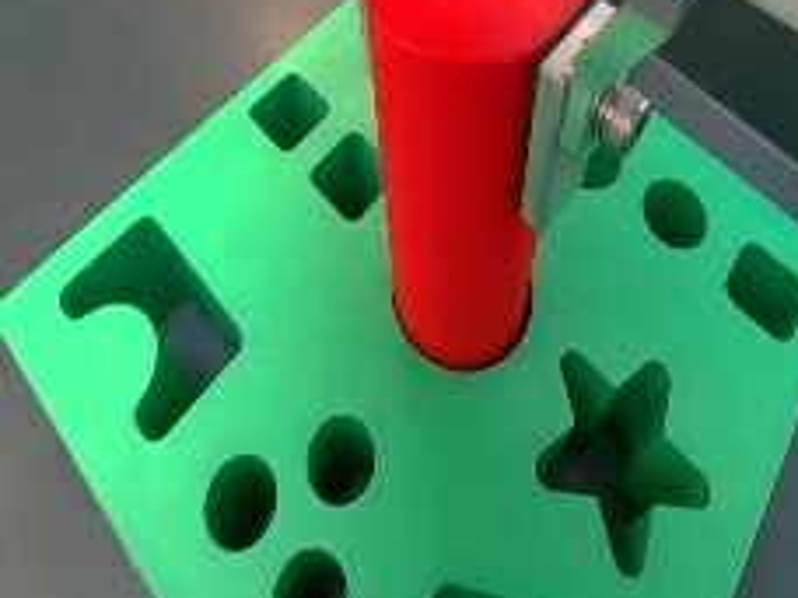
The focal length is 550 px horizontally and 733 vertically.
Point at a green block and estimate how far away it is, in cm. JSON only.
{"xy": [295, 540], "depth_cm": 16.2}
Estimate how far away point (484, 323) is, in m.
0.167
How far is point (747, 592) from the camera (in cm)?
20.8
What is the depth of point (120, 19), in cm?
32.2
